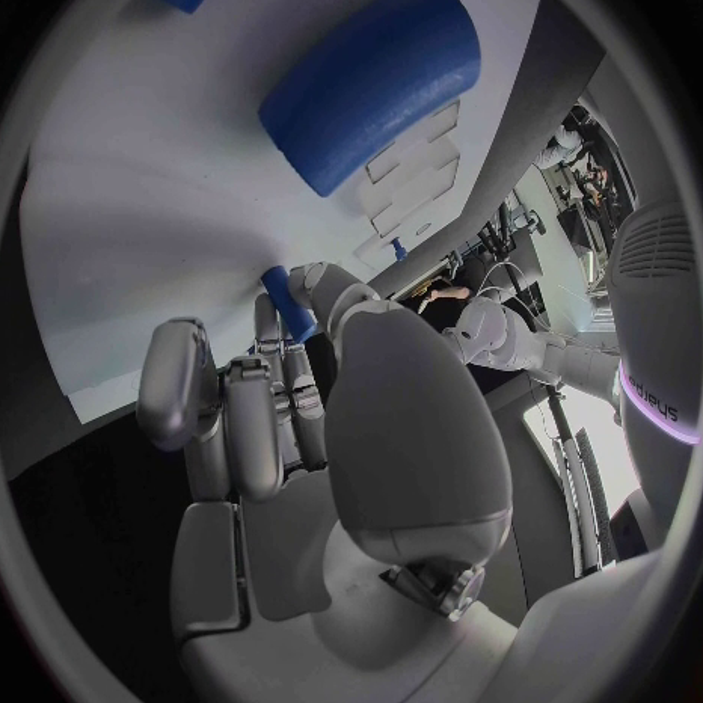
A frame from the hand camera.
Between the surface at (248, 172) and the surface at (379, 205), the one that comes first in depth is the surface at (248, 172).
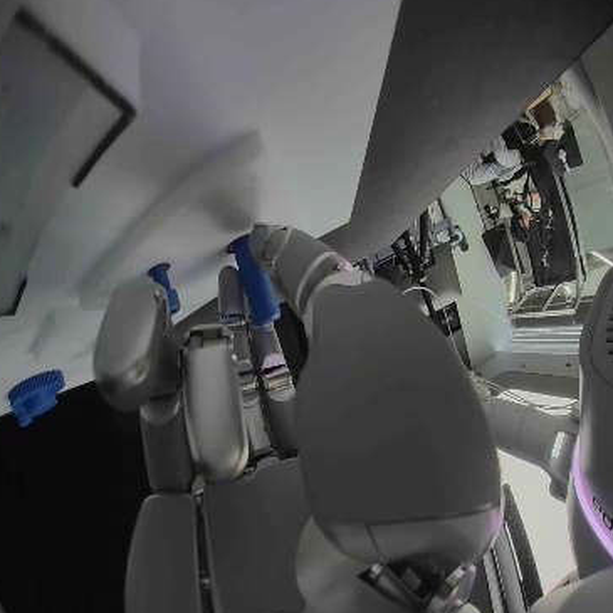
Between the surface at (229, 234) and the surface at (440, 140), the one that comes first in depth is the surface at (229, 234).
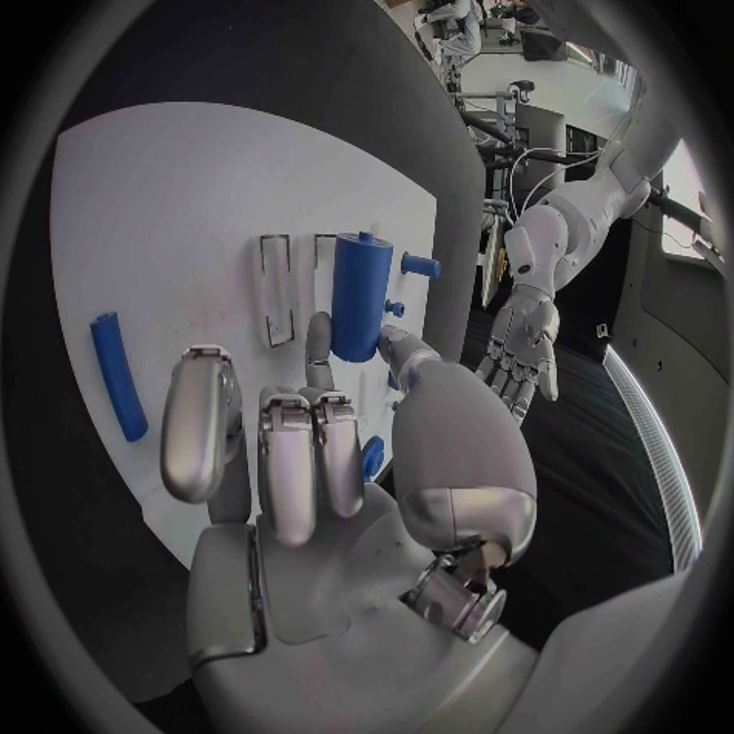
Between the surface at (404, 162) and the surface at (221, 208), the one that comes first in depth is the surface at (221, 208).
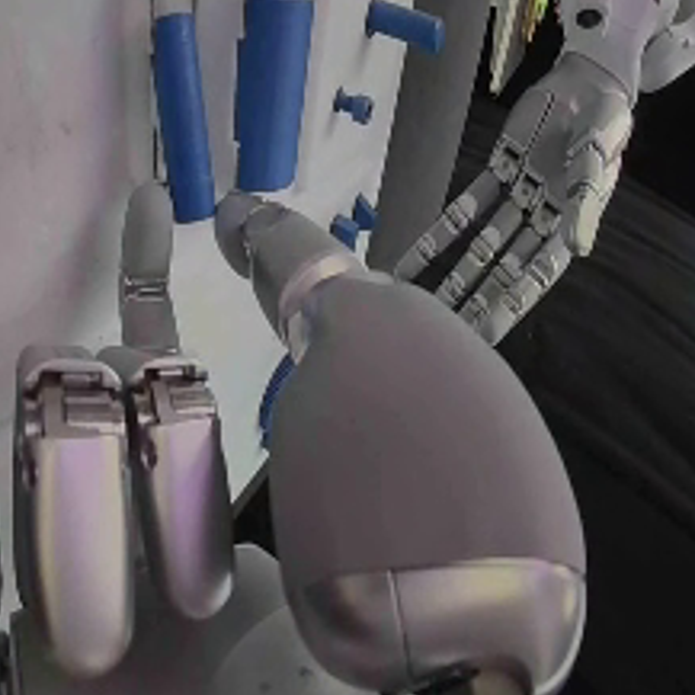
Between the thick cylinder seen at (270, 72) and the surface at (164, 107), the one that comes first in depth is the surface at (164, 107).
